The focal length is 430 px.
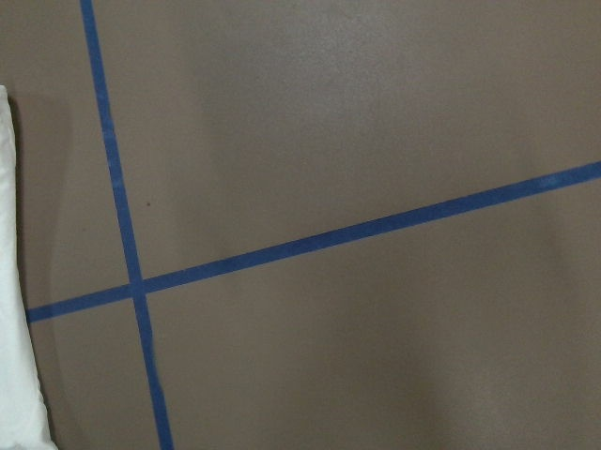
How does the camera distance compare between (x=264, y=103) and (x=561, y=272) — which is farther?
(x=264, y=103)

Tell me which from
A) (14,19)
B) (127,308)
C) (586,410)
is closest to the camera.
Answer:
(586,410)

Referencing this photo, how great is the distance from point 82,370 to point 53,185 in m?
0.139

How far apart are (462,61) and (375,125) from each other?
2.73 inches

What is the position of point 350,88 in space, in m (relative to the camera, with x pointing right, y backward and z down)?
(0.033, -0.295, -0.092)

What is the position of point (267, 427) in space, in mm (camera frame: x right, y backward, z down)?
(-23, -286, 135)

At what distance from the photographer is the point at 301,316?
28.8 cm

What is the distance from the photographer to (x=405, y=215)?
0.282 metres

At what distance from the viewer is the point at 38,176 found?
1.085 feet

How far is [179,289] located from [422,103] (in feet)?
0.681

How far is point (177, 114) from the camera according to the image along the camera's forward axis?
31.6 cm

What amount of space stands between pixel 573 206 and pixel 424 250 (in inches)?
3.65

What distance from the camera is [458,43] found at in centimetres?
28.5

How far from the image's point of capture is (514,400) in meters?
0.262

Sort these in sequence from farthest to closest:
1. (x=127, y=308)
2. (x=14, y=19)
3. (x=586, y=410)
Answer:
(x=14, y=19) → (x=127, y=308) → (x=586, y=410)

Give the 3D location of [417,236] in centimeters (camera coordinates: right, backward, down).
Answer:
(7.4, -28.0, 0.8)

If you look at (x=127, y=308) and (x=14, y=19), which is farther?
(x=14, y=19)

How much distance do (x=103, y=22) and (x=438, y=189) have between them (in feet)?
0.918

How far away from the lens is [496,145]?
0.276 m

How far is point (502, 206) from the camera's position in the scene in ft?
0.894

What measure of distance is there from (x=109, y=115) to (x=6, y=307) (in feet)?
0.519

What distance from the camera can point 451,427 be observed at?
0.876 ft

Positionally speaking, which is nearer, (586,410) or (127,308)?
(586,410)
